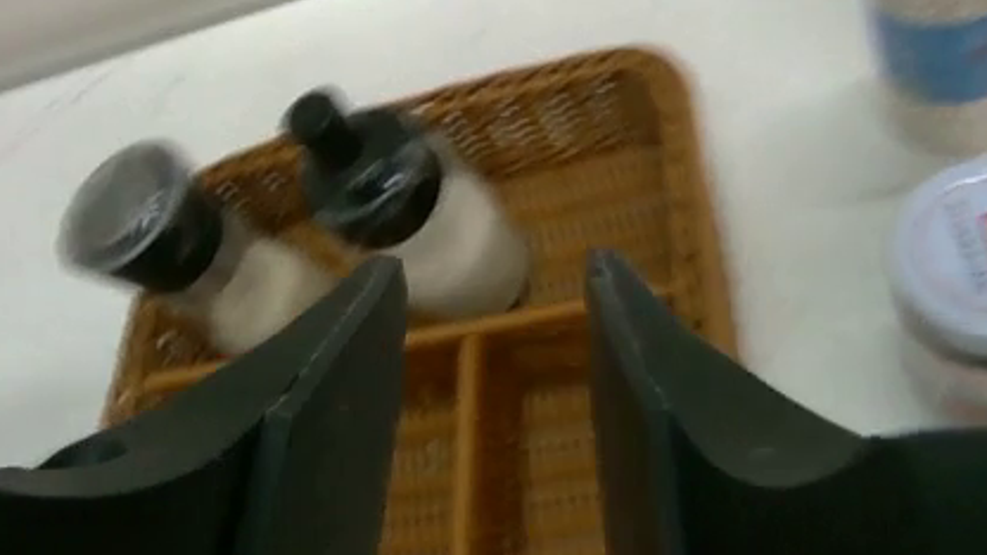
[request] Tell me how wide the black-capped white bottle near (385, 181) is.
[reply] approx. 5.4 cm
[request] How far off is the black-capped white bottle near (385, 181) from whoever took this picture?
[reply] approx. 36.0 cm
